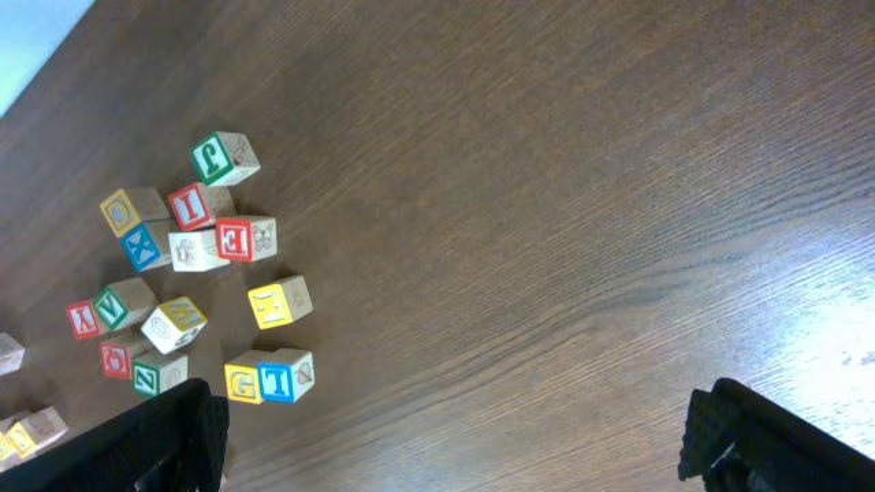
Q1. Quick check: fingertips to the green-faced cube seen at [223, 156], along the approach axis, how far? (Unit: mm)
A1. 239 mm

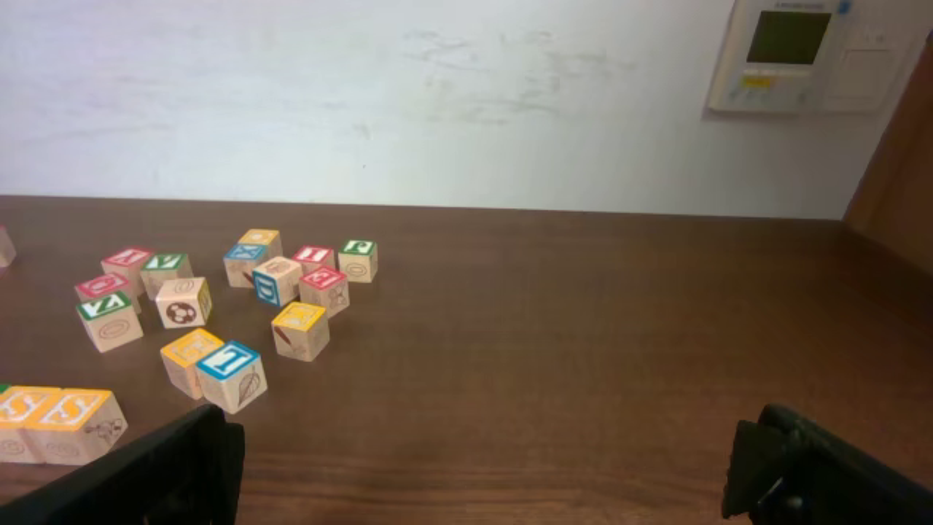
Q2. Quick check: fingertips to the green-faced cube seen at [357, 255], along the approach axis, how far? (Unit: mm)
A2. 332 mm

